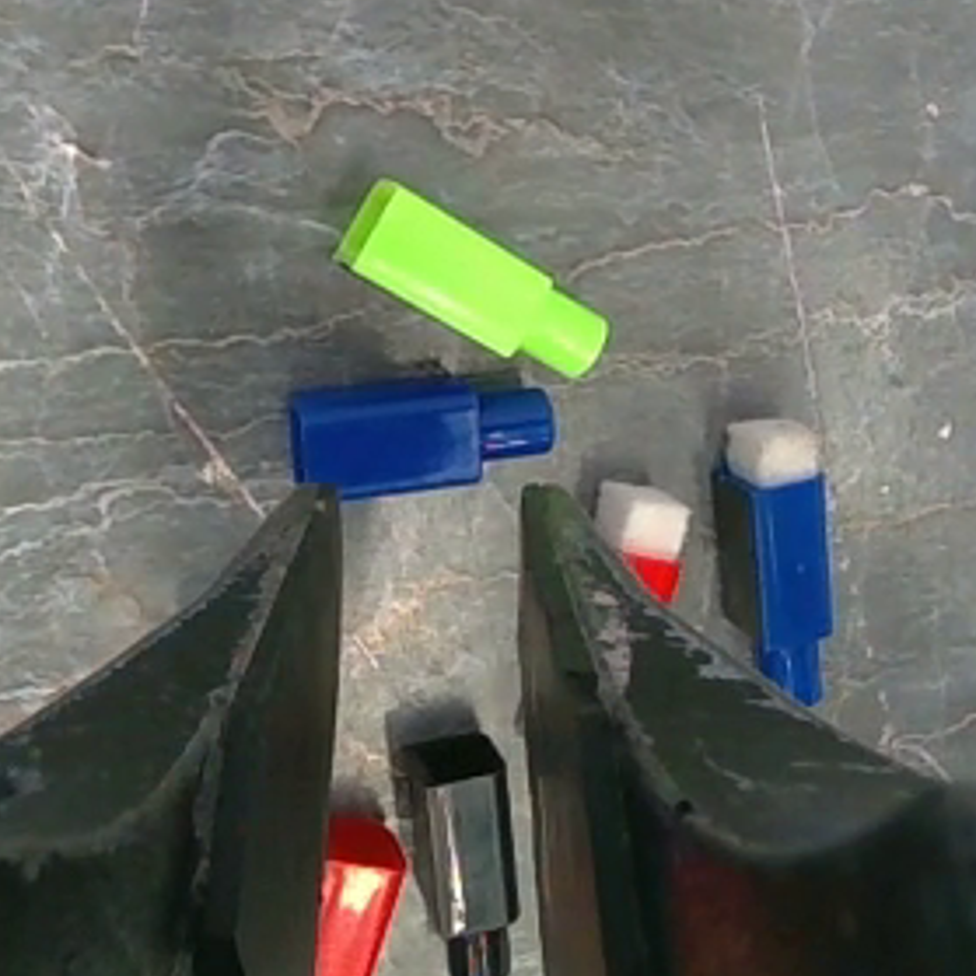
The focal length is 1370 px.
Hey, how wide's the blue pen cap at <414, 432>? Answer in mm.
The blue pen cap at <414, 432>: about 14 millimeters.

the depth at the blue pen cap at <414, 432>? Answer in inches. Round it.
Estimated at 7 inches.

